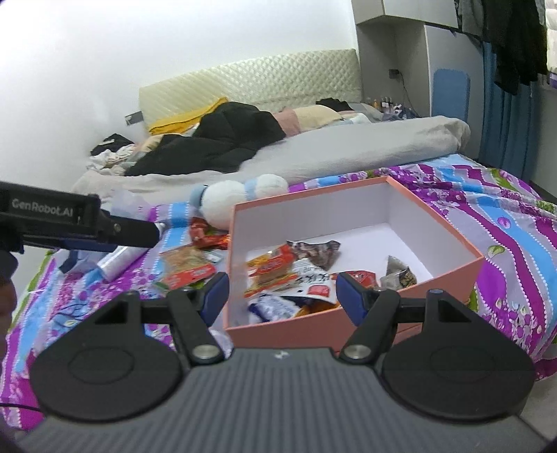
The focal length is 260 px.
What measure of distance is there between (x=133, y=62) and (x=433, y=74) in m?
2.429

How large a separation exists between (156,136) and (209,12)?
1.288 m

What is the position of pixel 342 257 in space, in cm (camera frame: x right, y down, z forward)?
(11.8, 8.2, 50.5)

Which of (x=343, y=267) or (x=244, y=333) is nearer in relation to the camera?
(x=244, y=333)

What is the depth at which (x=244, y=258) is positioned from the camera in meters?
0.516

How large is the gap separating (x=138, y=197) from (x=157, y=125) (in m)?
1.387

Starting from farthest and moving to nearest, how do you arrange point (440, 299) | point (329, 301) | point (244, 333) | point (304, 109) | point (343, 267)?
point (304, 109), point (343, 267), point (329, 301), point (244, 333), point (440, 299)

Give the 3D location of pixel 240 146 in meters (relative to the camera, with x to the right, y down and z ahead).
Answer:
(-0.175, -0.282, 1.011)

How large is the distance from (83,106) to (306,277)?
2.218m

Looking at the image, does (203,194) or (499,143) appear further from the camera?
(499,143)

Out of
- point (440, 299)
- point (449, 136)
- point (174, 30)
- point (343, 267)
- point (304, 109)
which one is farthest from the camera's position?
point (174, 30)

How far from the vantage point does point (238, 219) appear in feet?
1.735

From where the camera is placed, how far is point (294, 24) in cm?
169.5

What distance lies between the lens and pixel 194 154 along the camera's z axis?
90.2cm

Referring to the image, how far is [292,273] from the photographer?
42.1 cm

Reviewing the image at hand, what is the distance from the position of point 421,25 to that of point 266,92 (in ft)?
4.490

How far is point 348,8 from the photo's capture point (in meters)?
1.653

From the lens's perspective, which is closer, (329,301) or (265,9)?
(329,301)

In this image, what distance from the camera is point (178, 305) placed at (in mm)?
79

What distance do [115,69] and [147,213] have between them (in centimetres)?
187.8

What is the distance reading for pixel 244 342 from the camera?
261 mm

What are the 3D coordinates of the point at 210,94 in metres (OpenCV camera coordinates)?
(-0.566, -0.950, 1.808)

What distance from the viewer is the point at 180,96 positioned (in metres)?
1.777
